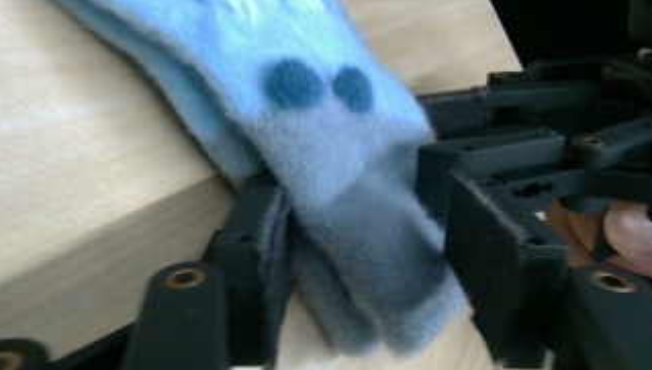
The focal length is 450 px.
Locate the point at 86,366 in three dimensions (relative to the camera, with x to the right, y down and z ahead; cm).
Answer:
(-3.0, 2.3, 5.7)

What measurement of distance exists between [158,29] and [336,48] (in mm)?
41

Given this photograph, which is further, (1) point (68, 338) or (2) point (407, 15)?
(2) point (407, 15)

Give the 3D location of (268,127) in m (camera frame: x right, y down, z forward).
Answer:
(-0.011, -0.011, 0.086)

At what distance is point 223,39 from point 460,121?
97mm

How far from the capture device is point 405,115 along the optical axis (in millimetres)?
115

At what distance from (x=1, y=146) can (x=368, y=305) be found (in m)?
0.074

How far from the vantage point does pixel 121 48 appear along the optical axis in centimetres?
8.8

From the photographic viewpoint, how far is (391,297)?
0.094m

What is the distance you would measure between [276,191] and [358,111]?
0.098ft

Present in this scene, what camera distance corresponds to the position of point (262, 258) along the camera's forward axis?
68 millimetres

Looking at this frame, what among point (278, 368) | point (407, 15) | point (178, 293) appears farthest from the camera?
point (407, 15)

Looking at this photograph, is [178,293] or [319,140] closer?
[178,293]

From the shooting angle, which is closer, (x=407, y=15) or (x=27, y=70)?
(x=27, y=70)

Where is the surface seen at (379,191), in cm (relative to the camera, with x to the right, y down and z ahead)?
(1.2, 0.1, 10.0)

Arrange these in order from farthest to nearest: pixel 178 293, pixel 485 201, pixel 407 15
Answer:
pixel 407 15 > pixel 485 201 > pixel 178 293

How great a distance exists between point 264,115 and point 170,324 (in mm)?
45

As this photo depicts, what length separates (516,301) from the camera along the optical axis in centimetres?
6.7

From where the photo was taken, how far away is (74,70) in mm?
88

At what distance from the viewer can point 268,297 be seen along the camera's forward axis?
6.8cm

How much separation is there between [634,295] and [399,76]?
150 millimetres

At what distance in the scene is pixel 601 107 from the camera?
16.3 cm

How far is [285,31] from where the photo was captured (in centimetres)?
9.6
